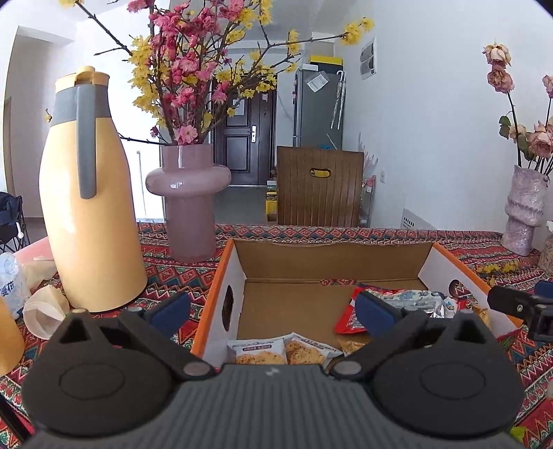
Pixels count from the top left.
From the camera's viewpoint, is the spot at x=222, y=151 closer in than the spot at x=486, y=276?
no

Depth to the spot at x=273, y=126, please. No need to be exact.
It's roughly 4.52 m from the lens.

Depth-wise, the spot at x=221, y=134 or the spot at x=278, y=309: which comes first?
Should be the spot at x=278, y=309.

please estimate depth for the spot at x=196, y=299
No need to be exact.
The depth is 0.33 m.

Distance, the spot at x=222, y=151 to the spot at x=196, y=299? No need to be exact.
About 4.63 m.

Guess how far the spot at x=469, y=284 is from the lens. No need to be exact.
Estimated at 0.27 m.

